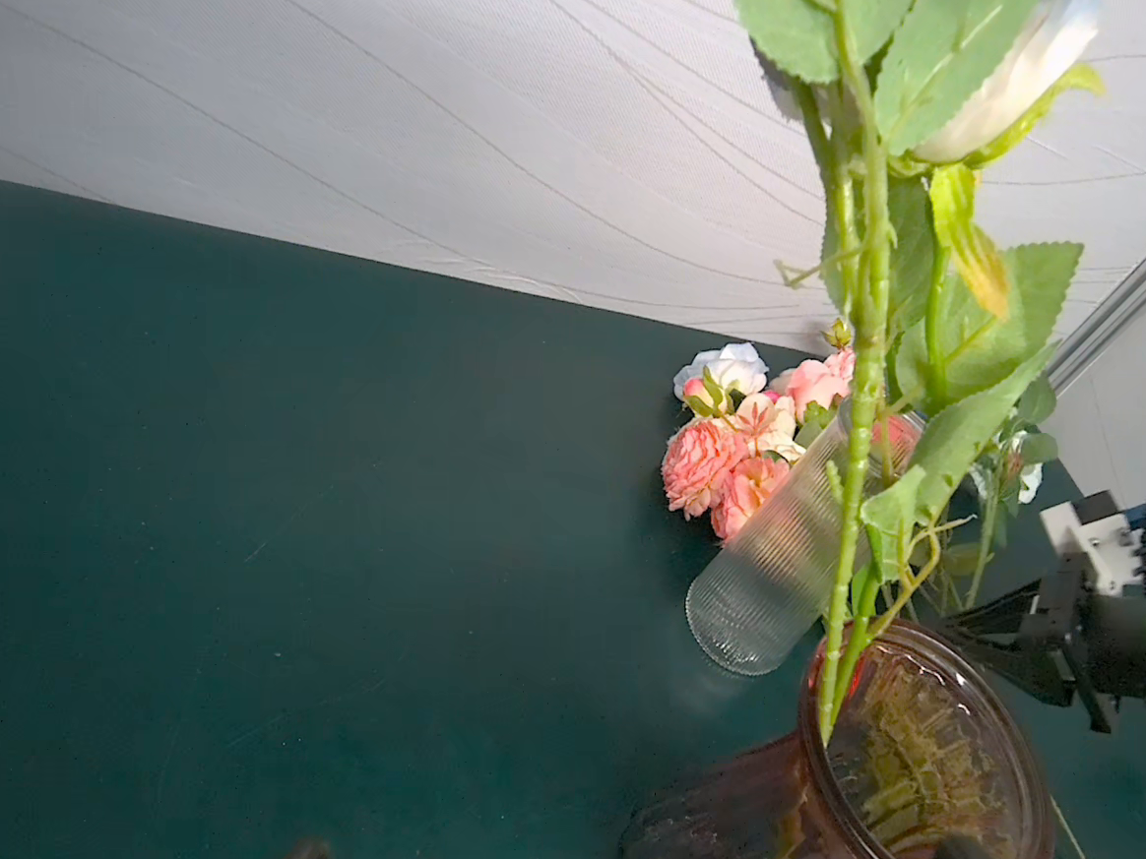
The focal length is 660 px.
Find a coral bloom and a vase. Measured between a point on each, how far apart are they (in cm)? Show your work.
Coral bloom: at (707, 447), depth ≈ 50.4 cm
Vase: at (759, 844), depth ≈ 27.1 cm
Gap across the image ≈ 17.4 cm
Depth gap = 50.4 - 27.1 = 23.3 cm
Straight-line distance = sqrt(gap across the image^2 + depth gap^2) = sqrt(17.4^2 + 23.3^2) = 29.1 cm
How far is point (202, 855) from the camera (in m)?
0.316
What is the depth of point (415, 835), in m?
0.351
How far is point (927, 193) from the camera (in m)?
0.155
